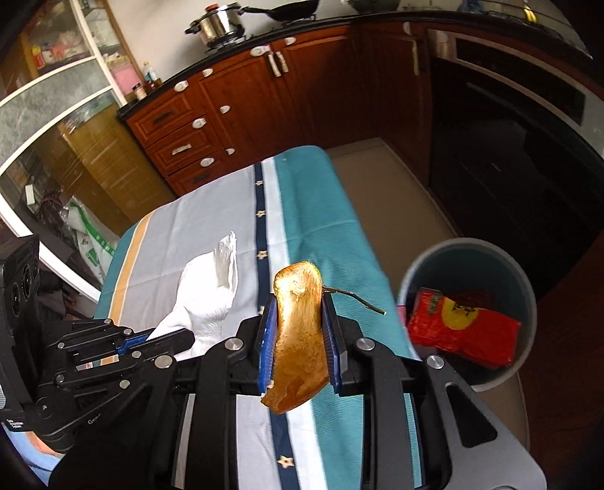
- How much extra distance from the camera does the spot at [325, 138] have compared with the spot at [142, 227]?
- 0.645 m
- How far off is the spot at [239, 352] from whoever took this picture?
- 0.073 m
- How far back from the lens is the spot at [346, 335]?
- 0.085 m
